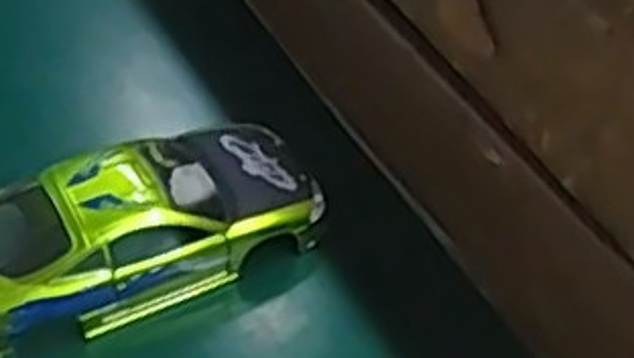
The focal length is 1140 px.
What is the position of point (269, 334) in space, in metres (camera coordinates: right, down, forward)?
(-0.031, 0.101, 0.746)

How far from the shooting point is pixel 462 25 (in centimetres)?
35.1

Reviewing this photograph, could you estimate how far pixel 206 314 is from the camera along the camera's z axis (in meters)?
0.374

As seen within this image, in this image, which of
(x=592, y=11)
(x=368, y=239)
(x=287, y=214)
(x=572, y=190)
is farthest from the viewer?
(x=368, y=239)

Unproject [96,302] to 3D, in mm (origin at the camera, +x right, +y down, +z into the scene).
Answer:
(-66, 37, 343)

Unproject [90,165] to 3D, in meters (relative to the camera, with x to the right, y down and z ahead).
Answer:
(-0.070, -0.004, 0.351)

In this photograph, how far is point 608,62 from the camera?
0.299m

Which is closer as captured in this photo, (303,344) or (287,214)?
(287,214)

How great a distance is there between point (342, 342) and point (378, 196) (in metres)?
0.103

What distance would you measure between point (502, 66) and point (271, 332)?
1.427 feet

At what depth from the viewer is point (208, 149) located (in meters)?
0.383

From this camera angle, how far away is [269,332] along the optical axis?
0.745 metres

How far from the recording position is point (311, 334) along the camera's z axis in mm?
747

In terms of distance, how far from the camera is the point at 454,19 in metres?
0.354

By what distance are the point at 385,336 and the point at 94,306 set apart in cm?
42.2

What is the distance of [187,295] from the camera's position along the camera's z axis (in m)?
0.363

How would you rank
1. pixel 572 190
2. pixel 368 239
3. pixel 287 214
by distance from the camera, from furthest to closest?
pixel 368 239 > pixel 287 214 > pixel 572 190

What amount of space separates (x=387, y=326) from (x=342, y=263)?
5.2 cm

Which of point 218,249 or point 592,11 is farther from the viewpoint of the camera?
point 218,249

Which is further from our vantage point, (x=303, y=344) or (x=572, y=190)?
(x=303, y=344)

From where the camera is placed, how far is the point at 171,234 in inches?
13.72

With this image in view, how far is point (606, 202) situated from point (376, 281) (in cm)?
41.8
